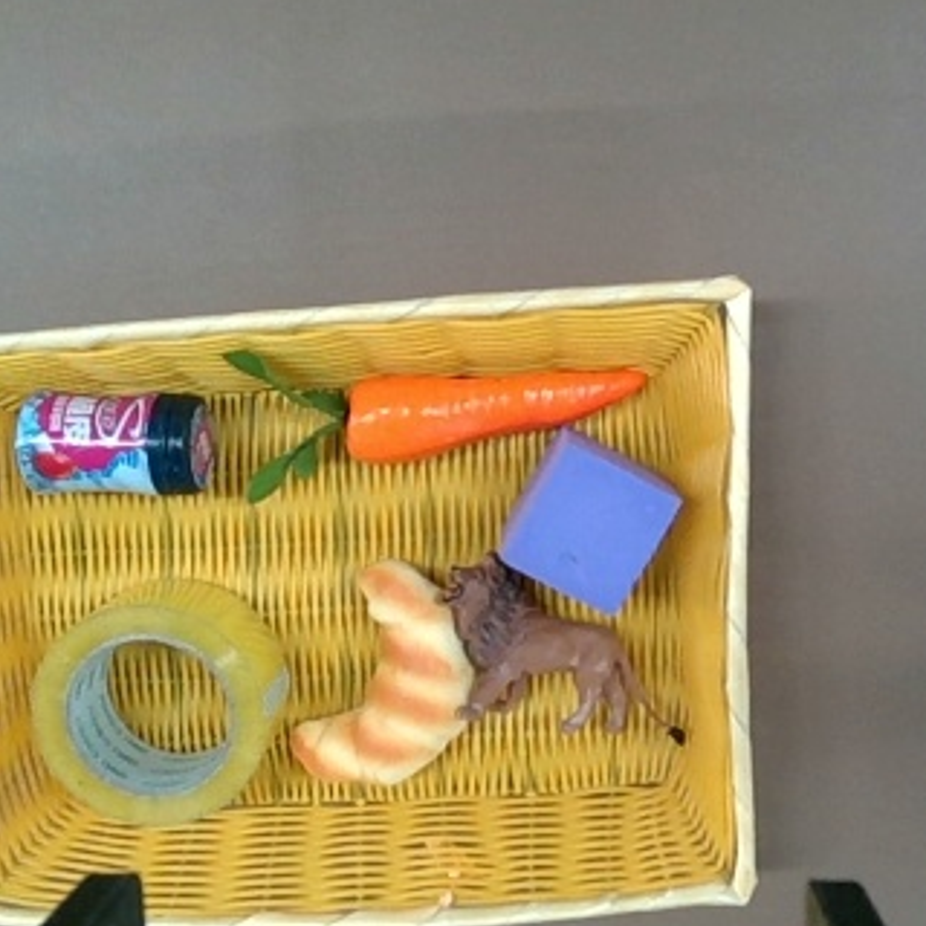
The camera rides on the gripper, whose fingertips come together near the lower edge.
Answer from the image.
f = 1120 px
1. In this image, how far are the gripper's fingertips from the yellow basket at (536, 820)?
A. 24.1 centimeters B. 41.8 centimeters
B
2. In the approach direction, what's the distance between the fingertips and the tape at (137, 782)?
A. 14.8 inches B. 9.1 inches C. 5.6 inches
A
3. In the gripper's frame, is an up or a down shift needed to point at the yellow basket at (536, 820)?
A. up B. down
B
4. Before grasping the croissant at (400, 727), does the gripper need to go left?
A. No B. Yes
B
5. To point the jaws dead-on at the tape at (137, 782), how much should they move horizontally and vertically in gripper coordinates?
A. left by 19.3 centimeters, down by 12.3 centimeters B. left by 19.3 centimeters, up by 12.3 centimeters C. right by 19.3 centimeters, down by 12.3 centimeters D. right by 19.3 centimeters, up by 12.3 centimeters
A
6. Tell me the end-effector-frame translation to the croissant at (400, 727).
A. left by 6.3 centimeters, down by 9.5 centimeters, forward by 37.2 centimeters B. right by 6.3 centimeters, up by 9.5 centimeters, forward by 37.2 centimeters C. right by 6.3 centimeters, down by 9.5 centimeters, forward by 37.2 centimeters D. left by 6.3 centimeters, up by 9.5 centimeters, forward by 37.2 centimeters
A
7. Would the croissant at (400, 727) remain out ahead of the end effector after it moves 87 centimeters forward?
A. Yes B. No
B
